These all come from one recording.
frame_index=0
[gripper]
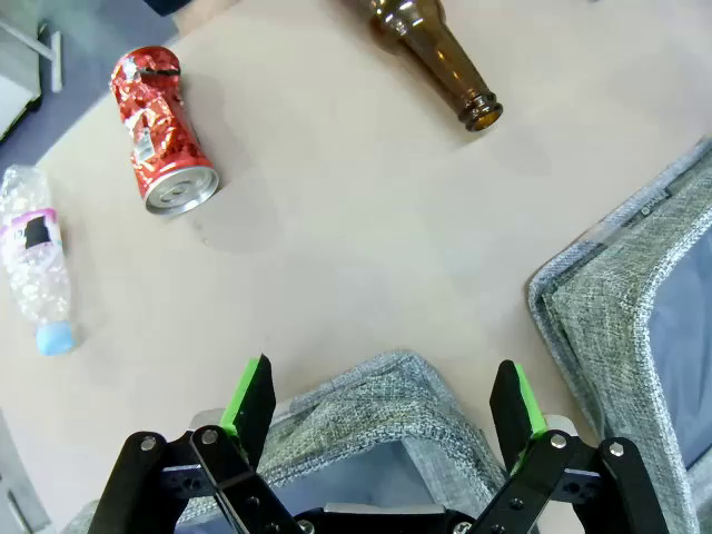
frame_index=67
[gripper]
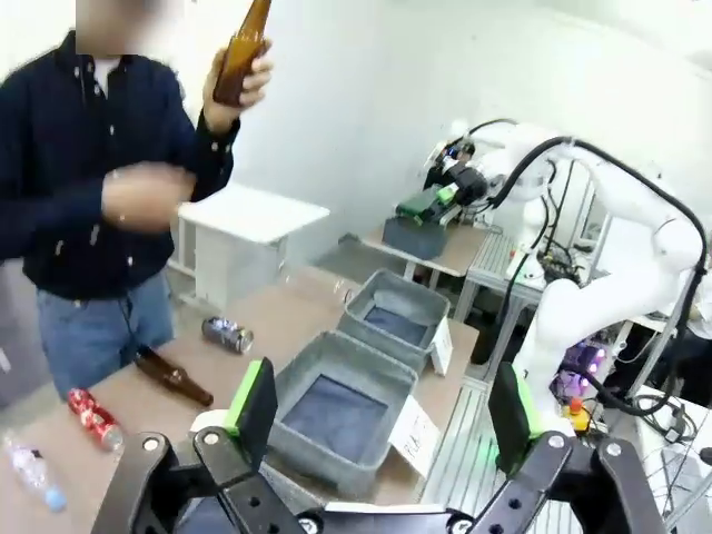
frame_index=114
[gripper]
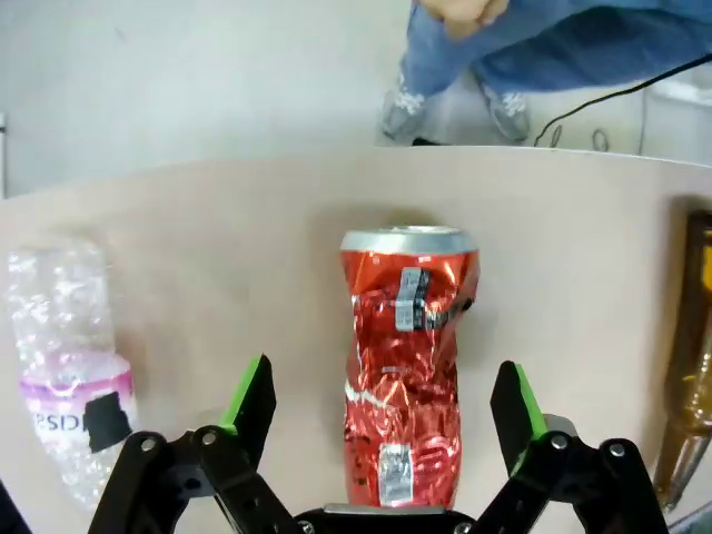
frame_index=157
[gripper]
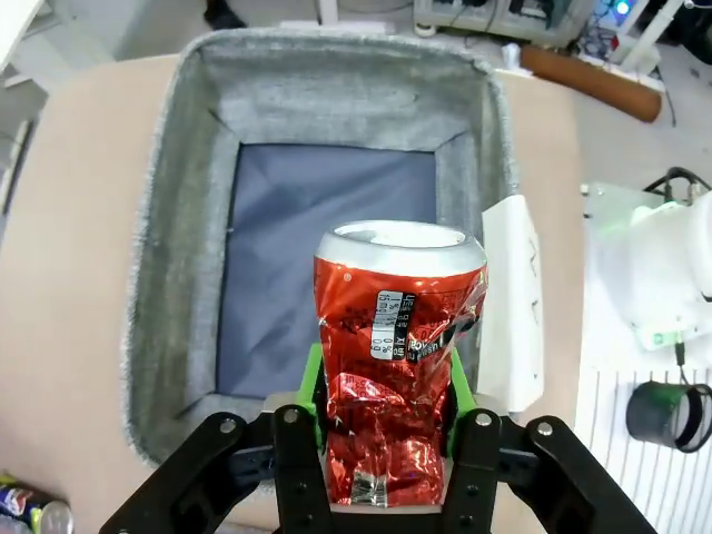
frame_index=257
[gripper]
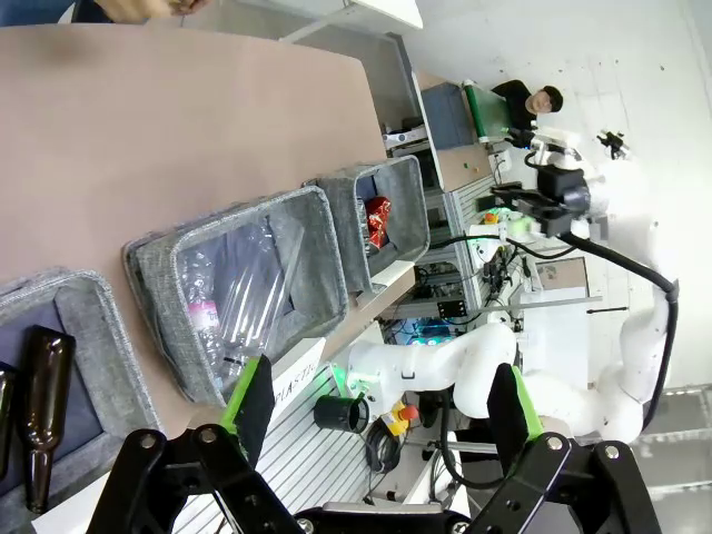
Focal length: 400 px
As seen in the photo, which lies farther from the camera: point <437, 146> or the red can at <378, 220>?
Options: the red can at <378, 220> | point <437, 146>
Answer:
point <437, 146>
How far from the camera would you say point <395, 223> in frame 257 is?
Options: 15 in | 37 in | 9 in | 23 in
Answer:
37 in
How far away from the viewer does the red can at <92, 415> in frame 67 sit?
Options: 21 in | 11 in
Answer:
21 in
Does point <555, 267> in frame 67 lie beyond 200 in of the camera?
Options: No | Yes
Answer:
No
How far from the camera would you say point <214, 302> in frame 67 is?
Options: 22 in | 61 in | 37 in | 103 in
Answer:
103 in
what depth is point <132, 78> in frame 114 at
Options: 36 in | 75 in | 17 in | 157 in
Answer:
36 in
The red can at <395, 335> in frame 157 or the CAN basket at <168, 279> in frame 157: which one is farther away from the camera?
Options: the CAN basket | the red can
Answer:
the CAN basket
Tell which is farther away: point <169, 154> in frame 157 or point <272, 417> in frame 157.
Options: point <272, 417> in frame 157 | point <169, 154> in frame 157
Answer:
point <169, 154> in frame 157
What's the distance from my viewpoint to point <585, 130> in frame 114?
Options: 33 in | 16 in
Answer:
33 in
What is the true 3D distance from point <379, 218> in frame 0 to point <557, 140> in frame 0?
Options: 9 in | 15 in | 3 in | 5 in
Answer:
5 in
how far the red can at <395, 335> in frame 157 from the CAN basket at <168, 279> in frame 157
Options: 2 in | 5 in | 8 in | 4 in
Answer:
8 in
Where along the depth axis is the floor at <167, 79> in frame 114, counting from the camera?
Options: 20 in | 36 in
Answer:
36 in
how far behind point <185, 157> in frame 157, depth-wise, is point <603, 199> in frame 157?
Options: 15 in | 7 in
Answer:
7 in
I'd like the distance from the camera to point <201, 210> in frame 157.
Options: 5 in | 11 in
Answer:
11 in
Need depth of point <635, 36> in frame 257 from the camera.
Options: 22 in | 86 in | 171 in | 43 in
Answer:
86 in
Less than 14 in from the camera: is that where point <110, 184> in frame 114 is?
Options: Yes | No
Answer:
Yes
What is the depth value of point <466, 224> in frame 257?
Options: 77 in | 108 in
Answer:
77 in
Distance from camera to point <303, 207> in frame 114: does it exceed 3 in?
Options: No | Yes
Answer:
Yes
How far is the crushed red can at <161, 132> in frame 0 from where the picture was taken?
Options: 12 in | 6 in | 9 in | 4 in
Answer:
9 in
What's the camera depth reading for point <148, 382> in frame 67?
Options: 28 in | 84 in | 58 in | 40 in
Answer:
28 in
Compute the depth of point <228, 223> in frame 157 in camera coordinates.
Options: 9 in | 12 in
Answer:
12 in
